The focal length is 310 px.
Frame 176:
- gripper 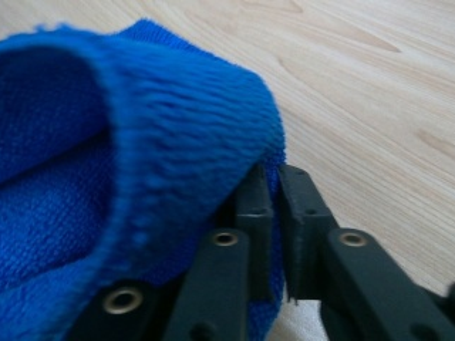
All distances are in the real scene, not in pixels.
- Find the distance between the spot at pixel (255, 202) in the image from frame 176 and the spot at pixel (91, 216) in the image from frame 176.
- I get 0.067 m.
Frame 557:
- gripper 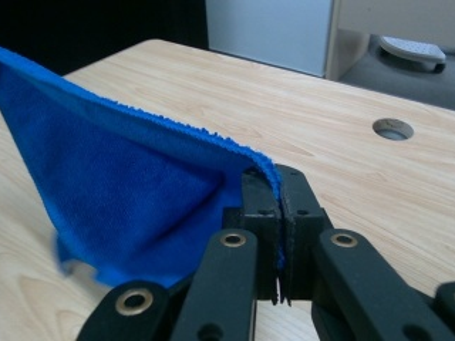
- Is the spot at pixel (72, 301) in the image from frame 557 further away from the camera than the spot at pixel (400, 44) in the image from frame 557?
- no
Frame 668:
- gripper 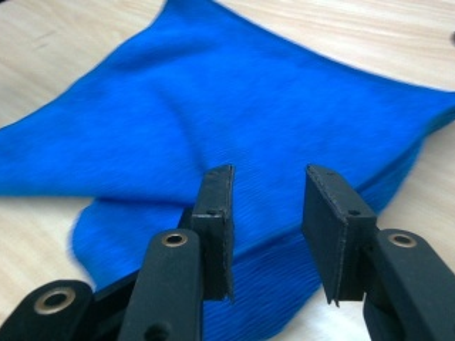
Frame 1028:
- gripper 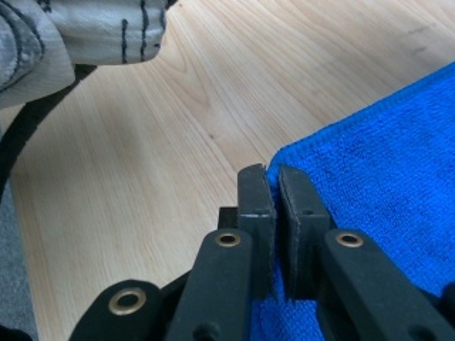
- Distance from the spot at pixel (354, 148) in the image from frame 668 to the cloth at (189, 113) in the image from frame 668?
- They're about 0.124 m apart.
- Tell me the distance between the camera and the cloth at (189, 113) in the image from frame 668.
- The depth is 0.241 m.
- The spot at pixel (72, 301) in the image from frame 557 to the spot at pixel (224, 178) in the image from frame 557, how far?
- Straight line: 0.195 m.
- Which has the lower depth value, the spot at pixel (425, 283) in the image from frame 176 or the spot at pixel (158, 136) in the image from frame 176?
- Going with the spot at pixel (158, 136) in the image from frame 176.
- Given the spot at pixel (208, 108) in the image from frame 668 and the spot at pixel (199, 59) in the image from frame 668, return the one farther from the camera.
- That's the spot at pixel (199, 59) in the image from frame 668.
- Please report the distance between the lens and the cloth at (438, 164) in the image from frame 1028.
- I'd estimate 0.156 m.
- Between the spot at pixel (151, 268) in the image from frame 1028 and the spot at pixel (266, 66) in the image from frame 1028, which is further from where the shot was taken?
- The spot at pixel (266, 66) in the image from frame 1028, I'd say.
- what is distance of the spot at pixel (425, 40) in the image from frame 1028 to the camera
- About 0.242 m from the camera.
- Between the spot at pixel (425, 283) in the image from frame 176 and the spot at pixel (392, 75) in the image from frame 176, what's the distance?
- It comes to 0.118 m.
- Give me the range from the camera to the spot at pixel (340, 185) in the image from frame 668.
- About 0.087 m from the camera.
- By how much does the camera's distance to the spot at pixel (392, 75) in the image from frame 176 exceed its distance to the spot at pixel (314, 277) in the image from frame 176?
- 0.102 m, approximately.
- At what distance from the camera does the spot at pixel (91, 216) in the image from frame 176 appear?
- That's 0.115 m.
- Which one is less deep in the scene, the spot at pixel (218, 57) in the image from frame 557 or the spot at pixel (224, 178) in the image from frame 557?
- Should be the spot at pixel (224, 178) in the image from frame 557.
